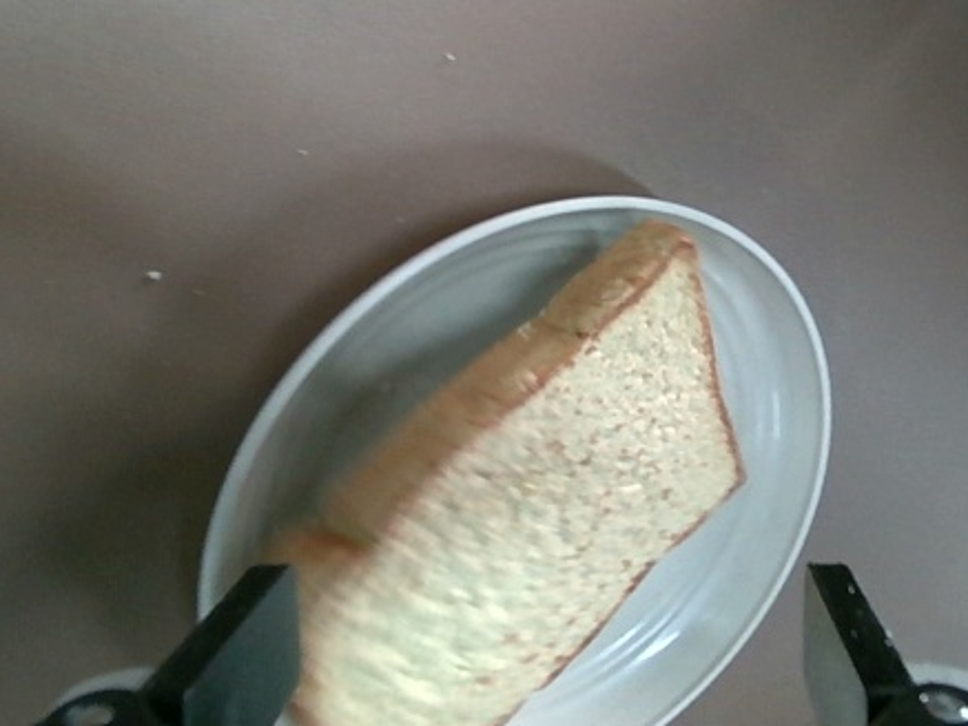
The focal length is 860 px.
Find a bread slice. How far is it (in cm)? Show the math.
Position in the image: (475, 552)
Edges: (294, 718), (710, 336)
Apparent size = sqrt((710 - 294)**2 + (718 - 336)**2) = 565 px
True size ~ 13.1 cm
Depth = focal length * true size / apparent size = 860 * 13.1 / 565 = 19.9 cm
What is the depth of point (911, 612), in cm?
41.7
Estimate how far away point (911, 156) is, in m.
0.32
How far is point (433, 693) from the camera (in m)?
0.20
